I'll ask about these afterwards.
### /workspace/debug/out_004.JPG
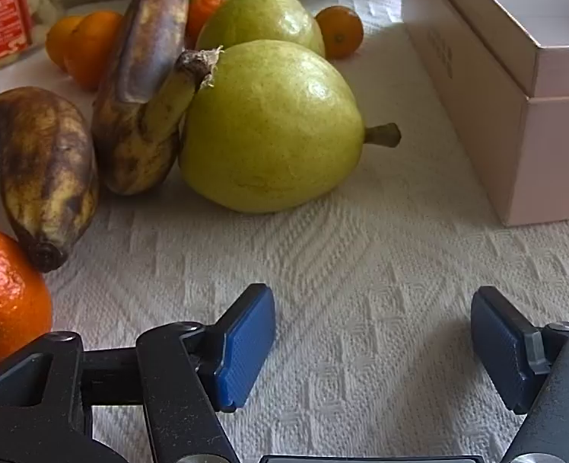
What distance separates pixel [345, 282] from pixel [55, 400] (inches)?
4.5 inches

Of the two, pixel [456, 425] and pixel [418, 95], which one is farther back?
pixel [418, 95]

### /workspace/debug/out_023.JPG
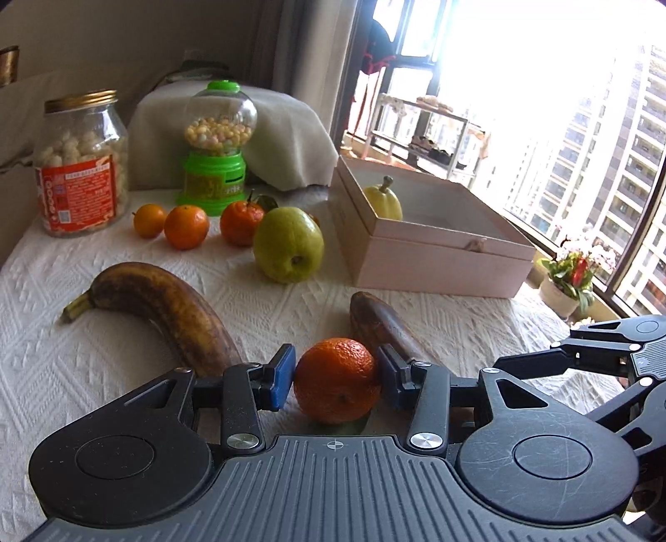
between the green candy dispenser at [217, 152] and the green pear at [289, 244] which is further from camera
the green candy dispenser

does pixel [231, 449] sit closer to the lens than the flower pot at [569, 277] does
yes

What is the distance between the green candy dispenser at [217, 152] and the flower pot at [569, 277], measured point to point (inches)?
65.6 inches

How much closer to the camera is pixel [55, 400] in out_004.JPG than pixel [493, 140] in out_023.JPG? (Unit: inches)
67.7 inches

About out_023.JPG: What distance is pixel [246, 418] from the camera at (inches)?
2.7 inches

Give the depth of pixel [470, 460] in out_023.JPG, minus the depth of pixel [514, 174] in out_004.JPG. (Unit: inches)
-4.8 inches

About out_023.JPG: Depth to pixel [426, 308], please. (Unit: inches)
10.6 inches

